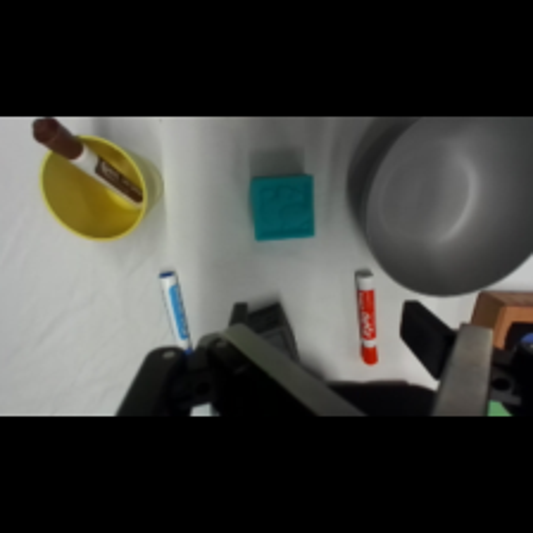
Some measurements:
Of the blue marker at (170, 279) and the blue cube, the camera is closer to the blue cube.
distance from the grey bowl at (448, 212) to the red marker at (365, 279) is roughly 11.5 cm
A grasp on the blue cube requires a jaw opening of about 5.4 cm.
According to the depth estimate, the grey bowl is 31.5 cm from the camera.
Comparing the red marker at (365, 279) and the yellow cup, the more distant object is the red marker.
